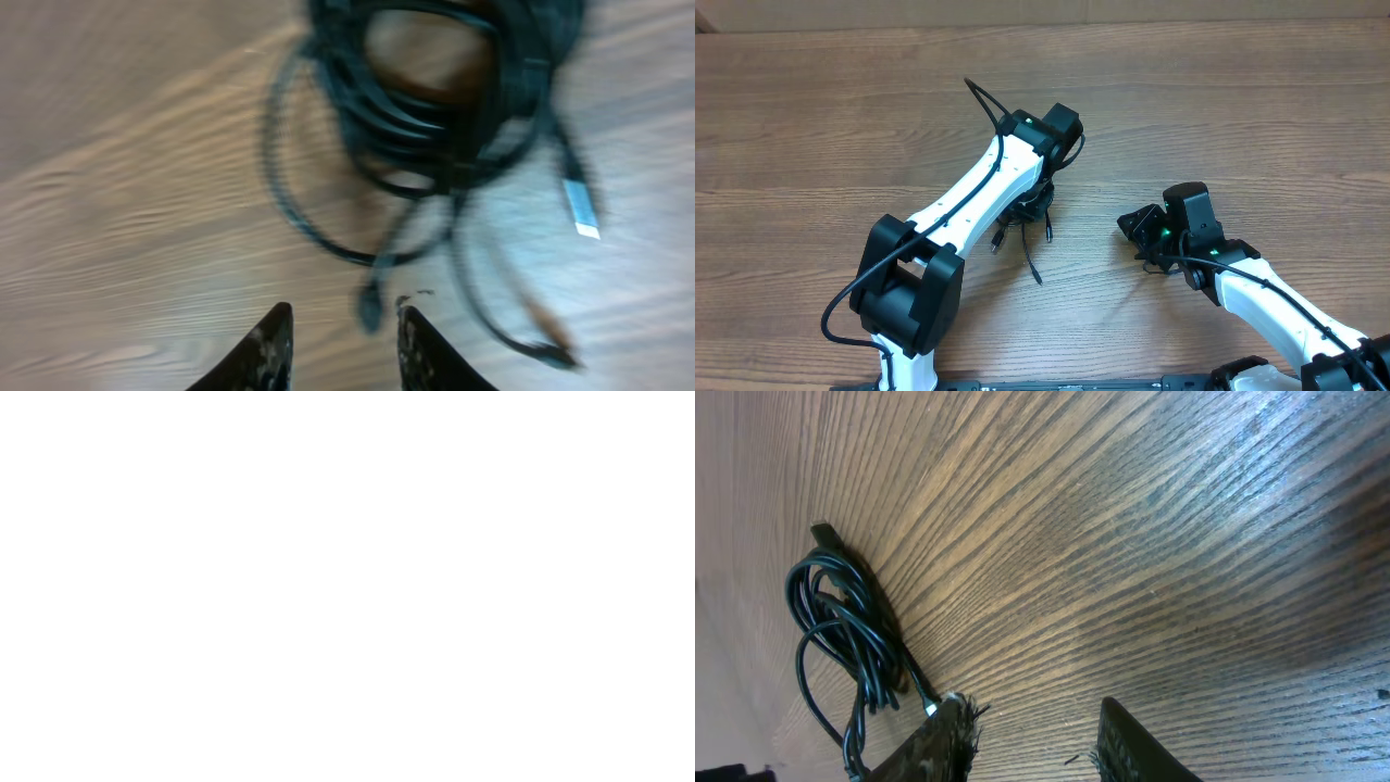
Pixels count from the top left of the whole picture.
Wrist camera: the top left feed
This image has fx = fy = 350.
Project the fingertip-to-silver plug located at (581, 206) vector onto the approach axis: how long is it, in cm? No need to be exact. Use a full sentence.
The forward offset of the silver plug located at (581, 206) from the gripper's fingertips along the gripper's pointing direction is 6cm.
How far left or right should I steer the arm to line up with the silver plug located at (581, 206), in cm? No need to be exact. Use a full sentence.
With respect to the gripper tips, the lateral displacement of the silver plug located at (581, 206) is 10cm right.
